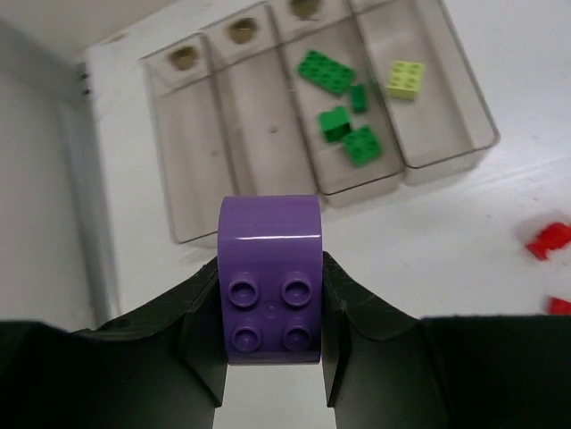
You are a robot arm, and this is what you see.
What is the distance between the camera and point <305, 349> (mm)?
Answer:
114 millimetres
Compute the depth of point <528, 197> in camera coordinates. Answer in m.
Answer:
0.325 metres
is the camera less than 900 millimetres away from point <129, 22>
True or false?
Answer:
true
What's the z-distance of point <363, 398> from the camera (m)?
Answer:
0.061 metres
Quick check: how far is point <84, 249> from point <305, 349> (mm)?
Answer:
518 millimetres
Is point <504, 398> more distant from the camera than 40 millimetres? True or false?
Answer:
false
